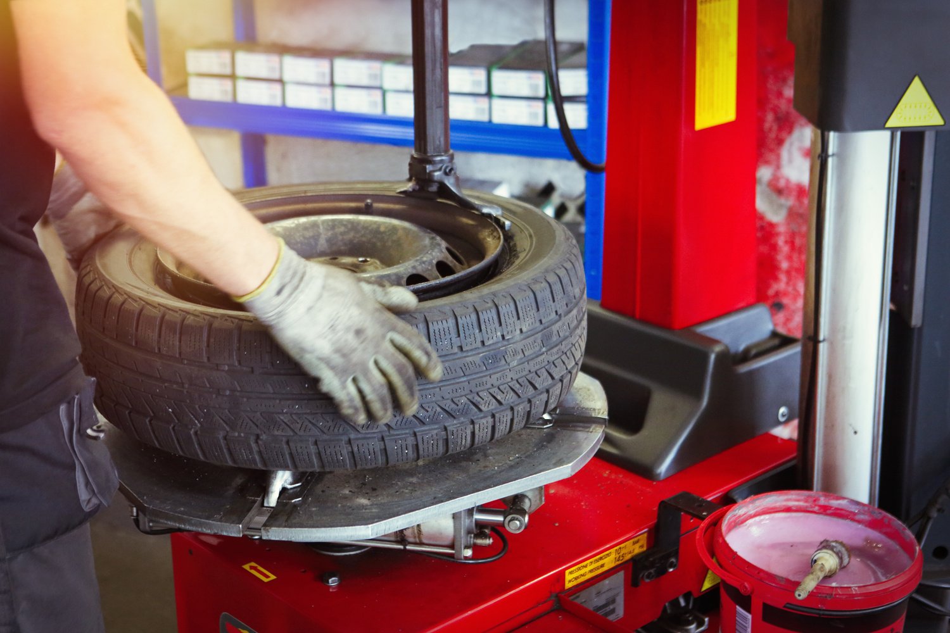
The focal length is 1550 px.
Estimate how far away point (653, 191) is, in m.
2.382
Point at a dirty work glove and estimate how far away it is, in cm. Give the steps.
Pixel: (345, 336)
Edge pixels: (271, 273), (417, 395)
Apparent span = sqrt((417 - 271)**2 + (395 - 273)**2) = 190 px
Actual span ~ 21.5 cm
Distance = focal length * actual span / apparent span = 1550 * 21.5 / 190 = 175.4 cm
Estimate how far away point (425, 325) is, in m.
1.834
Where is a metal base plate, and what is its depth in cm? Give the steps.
Pixel: (359, 488)
Edge pixels: (135, 507), (598, 446)
Apparent span = sqrt((598 - 135)**2 + (507 - 446)**2) = 467 px
Actual span ~ 58.4 cm
Distance = focal length * actual span / apparent span = 1550 * 58.4 / 467 = 193.8 cm
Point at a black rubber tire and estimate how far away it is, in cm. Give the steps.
Pixel: (281, 403)
Edge pixels: (87, 369), (581, 342)
Apparent span = sqrt((581 - 87)**2 + (369 - 342)**2) = 495 px
Actual span ~ 59.2 cm
Distance = focal length * actual span / apparent span = 1550 * 59.2 / 495 = 185.4 cm
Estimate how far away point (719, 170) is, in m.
2.398
